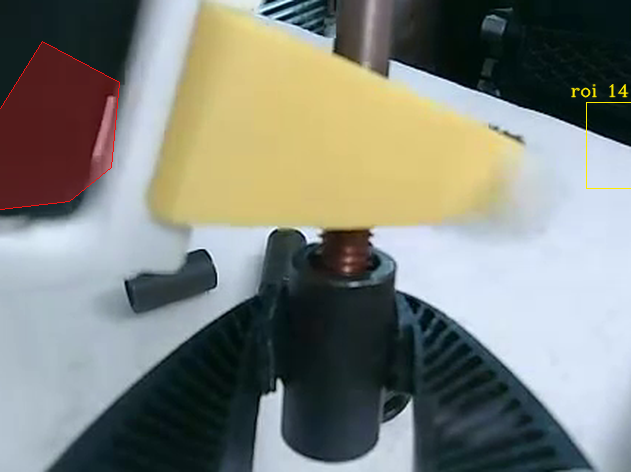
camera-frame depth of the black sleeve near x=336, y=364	0.113 metres
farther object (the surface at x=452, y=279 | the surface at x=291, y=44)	the surface at x=452, y=279
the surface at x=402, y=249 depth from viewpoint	0.324 metres
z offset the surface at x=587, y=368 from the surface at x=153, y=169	0.204 metres
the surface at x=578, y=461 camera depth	0.084 metres
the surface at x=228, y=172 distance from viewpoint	0.072 metres
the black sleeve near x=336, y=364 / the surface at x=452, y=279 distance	0.207 metres
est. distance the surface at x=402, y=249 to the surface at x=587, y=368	0.100 metres
